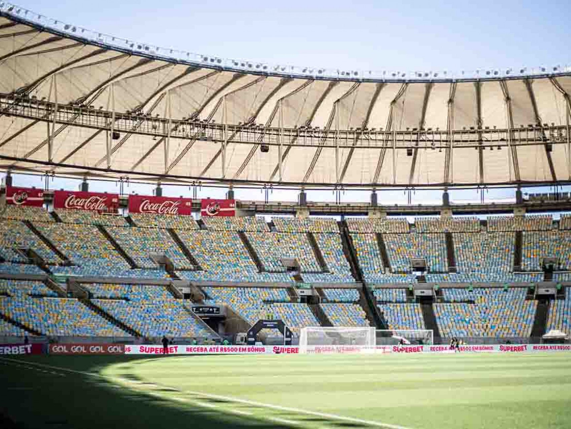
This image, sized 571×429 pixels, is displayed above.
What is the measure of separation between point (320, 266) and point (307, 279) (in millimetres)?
2494

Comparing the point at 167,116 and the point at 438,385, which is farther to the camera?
the point at 167,116

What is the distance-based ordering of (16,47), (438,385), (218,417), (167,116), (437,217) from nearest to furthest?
(218,417), (438,385), (16,47), (167,116), (437,217)

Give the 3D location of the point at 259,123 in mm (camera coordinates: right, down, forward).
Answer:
(-2296, -8052, 66977)

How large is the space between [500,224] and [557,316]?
1362 cm

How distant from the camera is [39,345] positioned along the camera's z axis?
146ft

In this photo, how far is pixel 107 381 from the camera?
801 inches

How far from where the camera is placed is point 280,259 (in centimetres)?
6883

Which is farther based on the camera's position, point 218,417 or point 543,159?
point 543,159

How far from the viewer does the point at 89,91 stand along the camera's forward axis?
58878 millimetres

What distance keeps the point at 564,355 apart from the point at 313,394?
28.9 m

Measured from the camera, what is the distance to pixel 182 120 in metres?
62.6

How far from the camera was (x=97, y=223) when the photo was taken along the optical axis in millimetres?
66678

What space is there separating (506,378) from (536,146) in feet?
169

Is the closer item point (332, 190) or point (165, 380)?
point (165, 380)

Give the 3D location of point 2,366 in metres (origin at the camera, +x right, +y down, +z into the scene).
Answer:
(-10.47, 5.61, 28.12)

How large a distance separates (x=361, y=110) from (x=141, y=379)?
4922 centimetres

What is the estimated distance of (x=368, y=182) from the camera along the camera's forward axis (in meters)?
71.8

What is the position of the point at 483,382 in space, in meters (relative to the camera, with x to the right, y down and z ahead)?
(5.06, 4.30, 19.32)

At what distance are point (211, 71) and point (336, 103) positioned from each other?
11867 mm

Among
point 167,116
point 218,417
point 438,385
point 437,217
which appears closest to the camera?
point 218,417

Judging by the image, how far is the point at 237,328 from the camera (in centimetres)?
5950

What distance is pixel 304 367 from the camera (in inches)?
1146
